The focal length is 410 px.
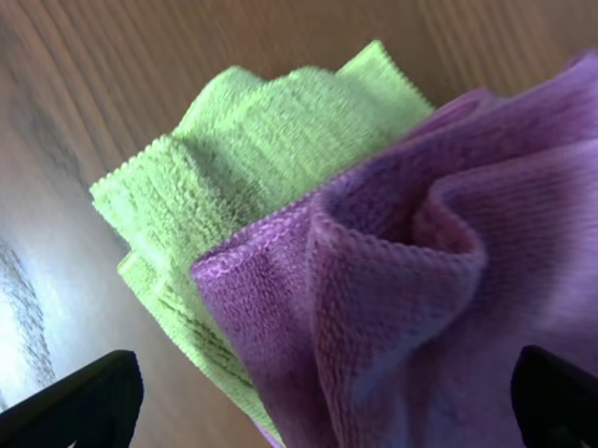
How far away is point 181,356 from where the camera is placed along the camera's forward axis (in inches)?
7.45

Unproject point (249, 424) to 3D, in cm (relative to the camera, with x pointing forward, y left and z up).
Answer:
(19.5, 2.3, -9.6)

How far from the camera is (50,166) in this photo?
7.12 inches

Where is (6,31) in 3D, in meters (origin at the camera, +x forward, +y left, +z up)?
(0.179, 0.125, 0.083)

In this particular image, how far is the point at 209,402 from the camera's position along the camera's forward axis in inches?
7.53

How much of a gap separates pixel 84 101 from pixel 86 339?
0.105 m

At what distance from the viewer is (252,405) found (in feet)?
0.500

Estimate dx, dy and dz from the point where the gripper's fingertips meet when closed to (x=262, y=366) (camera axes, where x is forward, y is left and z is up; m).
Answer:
(0.012, 0.014, -0.004)

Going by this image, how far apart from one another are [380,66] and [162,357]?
6.80 inches

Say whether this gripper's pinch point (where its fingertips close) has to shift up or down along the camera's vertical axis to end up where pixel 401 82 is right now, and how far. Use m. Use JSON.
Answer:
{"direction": "up", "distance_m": 0.103}

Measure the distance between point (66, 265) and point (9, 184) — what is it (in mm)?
42

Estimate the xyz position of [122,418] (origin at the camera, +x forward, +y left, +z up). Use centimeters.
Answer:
(9.5, 4.1, -4.5)

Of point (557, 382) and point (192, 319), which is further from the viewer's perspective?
point (192, 319)

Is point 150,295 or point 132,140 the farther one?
point 132,140

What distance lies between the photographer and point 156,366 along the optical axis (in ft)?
0.614

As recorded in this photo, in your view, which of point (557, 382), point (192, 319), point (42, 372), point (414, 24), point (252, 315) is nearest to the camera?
point (557, 382)

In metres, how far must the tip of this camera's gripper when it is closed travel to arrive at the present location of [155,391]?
0.123

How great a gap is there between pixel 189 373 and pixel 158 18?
0.167 meters

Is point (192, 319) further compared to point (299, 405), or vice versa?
point (192, 319)

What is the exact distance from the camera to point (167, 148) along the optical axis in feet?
0.420

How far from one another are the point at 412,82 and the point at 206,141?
0.408 feet

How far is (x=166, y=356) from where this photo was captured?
188mm

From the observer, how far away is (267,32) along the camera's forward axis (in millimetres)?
201

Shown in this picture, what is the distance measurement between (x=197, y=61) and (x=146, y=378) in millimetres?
149

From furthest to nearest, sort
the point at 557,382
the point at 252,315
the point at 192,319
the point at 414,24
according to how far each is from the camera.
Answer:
the point at 414,24, the point at 192,319, the point at 252,315, the point at 557,382

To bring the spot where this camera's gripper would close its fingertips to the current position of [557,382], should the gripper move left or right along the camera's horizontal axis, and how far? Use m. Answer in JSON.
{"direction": "right", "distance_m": 0.043}

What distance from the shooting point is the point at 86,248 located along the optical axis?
18.3cm
